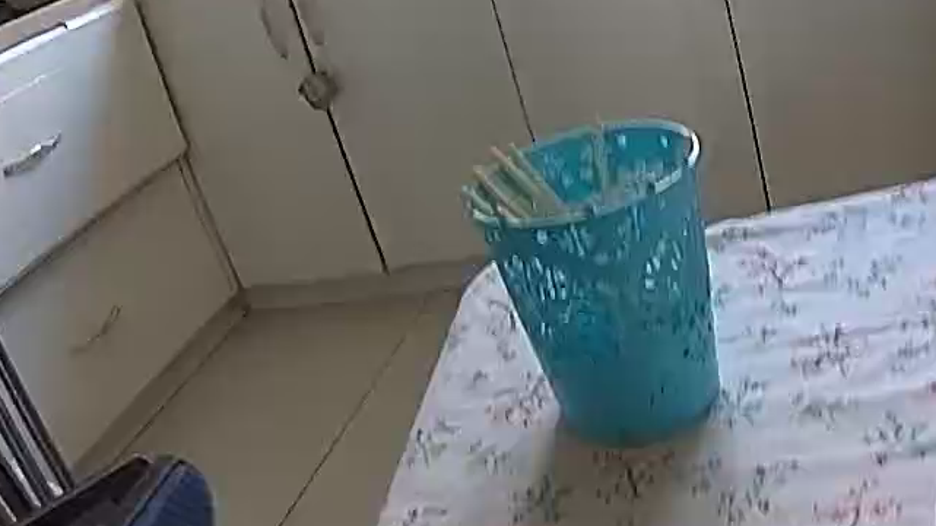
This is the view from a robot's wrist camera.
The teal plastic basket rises 15.1 centimeters from the work surface.
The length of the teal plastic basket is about 19.2 centimeters.
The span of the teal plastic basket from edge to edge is 10.8 centimeters.
